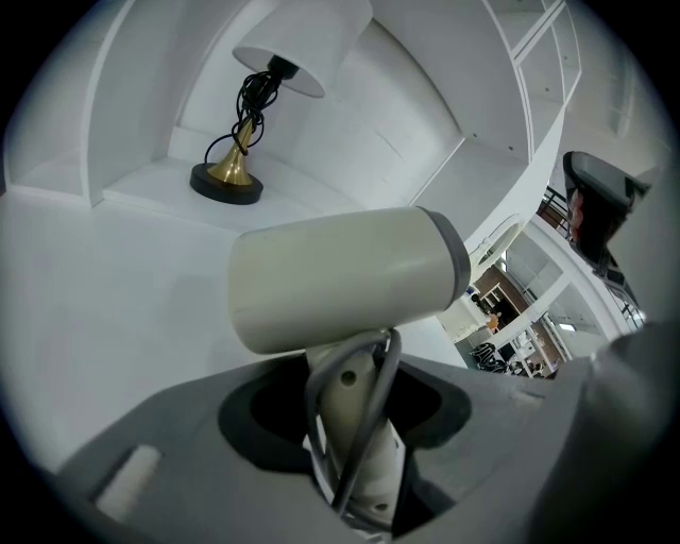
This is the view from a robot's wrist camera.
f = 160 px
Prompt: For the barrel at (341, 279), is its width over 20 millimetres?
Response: yes

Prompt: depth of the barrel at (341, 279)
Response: ~6.4 centimetres

